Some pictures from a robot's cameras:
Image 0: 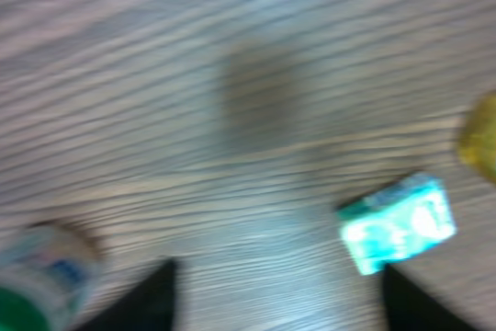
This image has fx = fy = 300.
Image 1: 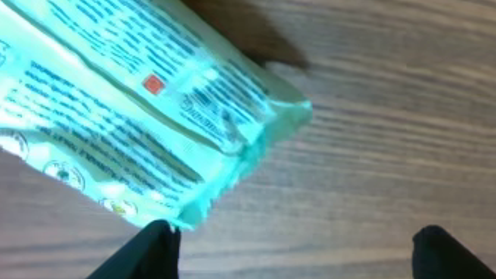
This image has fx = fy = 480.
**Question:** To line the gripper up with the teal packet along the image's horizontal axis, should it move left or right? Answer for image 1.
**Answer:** left

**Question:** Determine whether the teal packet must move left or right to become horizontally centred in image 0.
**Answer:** left

